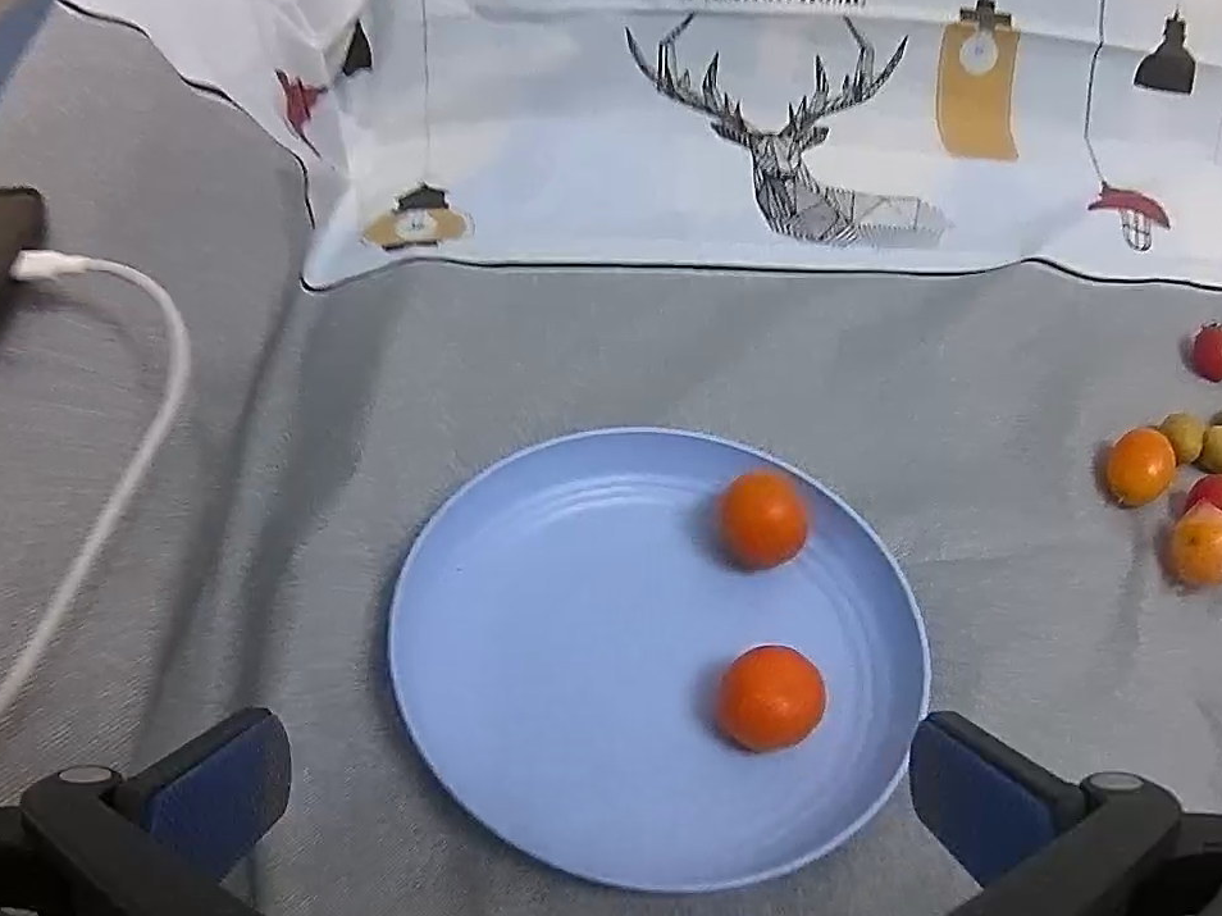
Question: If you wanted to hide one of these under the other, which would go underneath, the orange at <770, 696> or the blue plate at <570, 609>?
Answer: the orange

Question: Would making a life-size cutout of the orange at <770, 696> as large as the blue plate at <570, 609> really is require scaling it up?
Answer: yes

